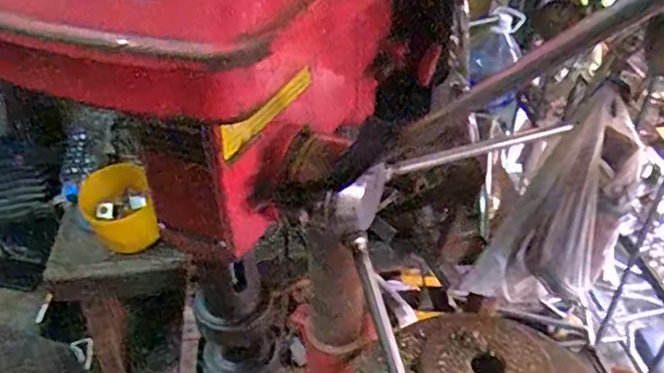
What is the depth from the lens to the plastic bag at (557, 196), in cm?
93.5
